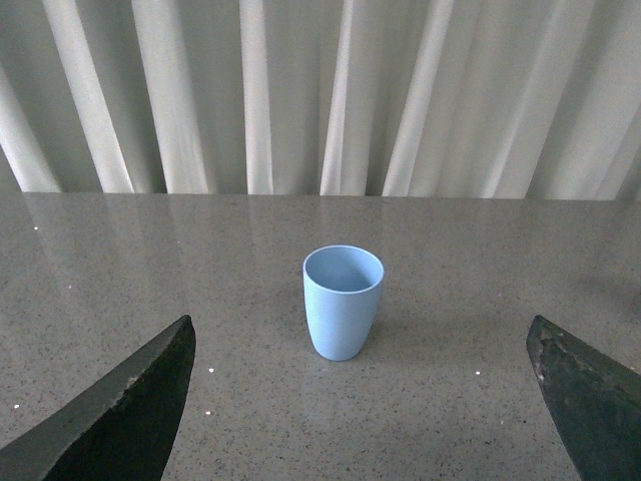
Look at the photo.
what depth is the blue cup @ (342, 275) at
~42.7 cm
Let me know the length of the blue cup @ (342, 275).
~11.7 cm
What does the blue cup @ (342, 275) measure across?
~6.8 cm
